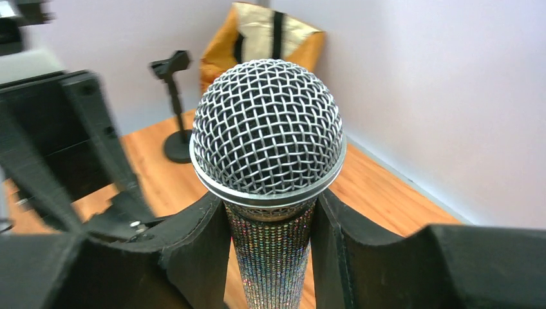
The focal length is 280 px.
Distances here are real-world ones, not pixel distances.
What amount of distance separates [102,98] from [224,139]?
0.162 m

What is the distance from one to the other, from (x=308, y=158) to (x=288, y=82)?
0.081ft

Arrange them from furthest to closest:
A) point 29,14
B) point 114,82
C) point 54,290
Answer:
1. point 114,82
2. point 29,14
3. point 54,290

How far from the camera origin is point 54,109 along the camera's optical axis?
0.182 meters

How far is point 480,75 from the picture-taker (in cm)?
45.5

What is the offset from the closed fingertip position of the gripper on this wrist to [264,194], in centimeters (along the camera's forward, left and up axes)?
(-6.5, -0.4, 0.5)

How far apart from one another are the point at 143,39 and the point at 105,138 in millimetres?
551

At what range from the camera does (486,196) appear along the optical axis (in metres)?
0.522

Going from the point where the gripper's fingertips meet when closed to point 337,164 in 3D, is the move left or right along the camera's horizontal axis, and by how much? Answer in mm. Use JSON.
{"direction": "right", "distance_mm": 27}

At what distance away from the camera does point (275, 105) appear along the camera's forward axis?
0.083 meters

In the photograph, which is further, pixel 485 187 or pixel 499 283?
pixel 485 187

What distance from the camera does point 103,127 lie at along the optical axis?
0.200 m

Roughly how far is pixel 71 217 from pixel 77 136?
2.23 inches

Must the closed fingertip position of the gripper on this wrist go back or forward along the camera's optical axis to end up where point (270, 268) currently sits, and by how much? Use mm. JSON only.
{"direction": "back", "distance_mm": 25}

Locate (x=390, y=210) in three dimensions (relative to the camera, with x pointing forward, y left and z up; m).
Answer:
(0.573, -0.250, -0.119)

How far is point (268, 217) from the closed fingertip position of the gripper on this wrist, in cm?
5.3

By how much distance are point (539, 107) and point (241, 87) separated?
53.1cm

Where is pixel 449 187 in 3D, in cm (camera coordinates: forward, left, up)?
(57.6, -37.6, -7.2)

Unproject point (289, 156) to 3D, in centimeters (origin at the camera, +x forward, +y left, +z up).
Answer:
(8.1, -0.6, -0.1)

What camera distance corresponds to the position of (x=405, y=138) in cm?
61.3

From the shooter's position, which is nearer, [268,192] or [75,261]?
[75,261]

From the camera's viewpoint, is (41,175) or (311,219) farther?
(41,175)

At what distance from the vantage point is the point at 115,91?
2.219 ft

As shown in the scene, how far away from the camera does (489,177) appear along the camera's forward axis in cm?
50.7

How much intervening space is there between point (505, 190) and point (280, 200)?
59.0cm

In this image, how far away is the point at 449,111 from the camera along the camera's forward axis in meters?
0.516

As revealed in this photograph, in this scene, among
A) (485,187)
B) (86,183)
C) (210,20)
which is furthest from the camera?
(210,20)
